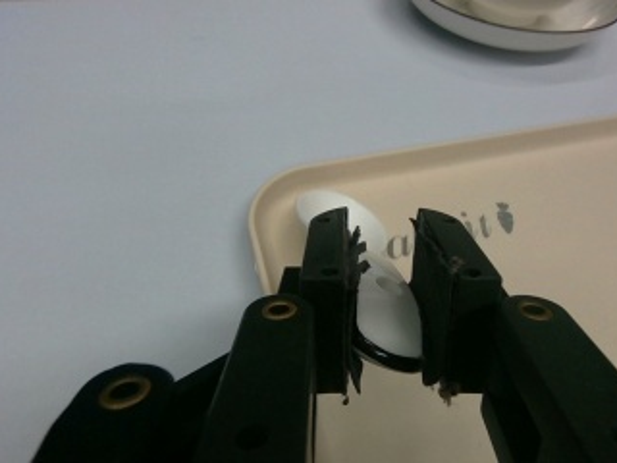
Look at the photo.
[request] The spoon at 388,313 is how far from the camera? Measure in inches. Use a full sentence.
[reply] The spoon at 388,313 lies at roughly 3.8 inches from the camera.
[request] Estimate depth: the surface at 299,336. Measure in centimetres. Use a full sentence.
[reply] From where the picture was taken, the surface at 299,336 is about 6.8 centimetres away.
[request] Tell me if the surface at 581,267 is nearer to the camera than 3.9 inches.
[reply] No
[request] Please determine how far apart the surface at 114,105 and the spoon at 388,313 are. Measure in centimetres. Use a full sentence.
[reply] The vector from the surface at 114,105 to the spoon at 388,313 has a length of 23.1 centimetres.
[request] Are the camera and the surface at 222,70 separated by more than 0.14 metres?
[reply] Yes
